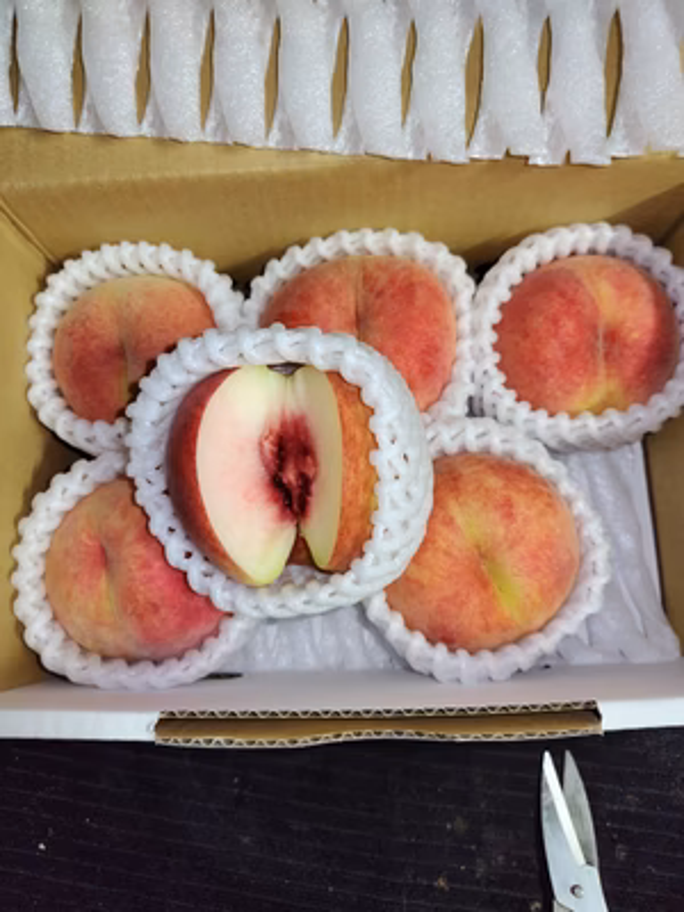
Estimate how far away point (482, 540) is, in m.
0.222
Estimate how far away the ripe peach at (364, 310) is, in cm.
28.2
